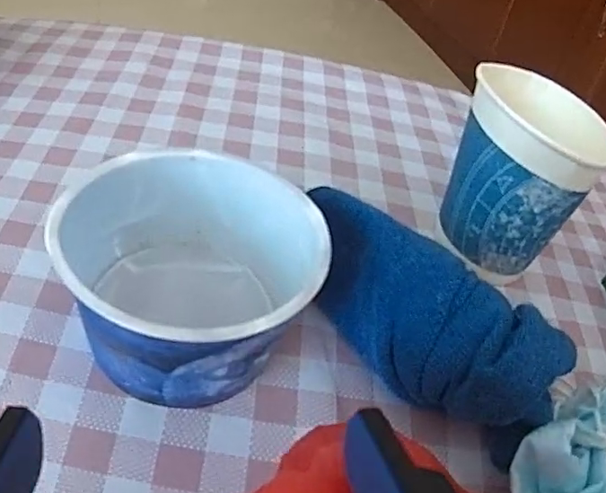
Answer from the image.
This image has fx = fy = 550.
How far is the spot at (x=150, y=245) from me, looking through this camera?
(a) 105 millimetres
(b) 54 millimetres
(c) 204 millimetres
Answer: (c)
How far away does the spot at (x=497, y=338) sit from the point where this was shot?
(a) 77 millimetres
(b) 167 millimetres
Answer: (b)
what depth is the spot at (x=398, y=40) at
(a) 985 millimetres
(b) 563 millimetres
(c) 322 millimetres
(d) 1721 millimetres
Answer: (d)
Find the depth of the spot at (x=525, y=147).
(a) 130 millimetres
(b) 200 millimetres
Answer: (b)
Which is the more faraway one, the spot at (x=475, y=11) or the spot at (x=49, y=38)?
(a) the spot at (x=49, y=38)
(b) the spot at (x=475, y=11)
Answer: (b)
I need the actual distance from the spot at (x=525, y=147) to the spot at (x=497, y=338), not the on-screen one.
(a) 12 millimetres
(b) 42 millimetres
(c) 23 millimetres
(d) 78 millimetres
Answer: (d)
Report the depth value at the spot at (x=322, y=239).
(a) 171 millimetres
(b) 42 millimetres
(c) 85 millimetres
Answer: (a)
